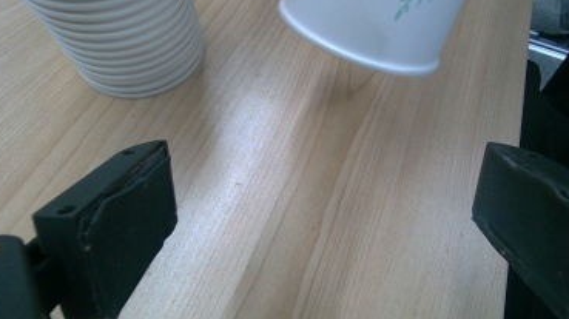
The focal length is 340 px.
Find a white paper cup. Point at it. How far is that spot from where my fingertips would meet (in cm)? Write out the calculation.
Where the fingertips would meet: pixel (333, 166), depth ~ 11.2 cm
White paper cup: pixel (377, 17), depth ~ 11.6 cm
Forward = object depth - fingertip depth = 11.6 - 11.2 = 0.4 cm
Right of the fingertips ~ 1.6 cm
Down from the fingertips ~ -5.2 cm
Total distance = sqrt(forward**2 + right**2 + down**2) = sqrt(0.4**2 + 1.6**2 + (-5.2)**2) = 5.5 cm
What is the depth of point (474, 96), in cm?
20.4
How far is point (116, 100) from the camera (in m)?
0.18
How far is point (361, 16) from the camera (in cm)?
11.7
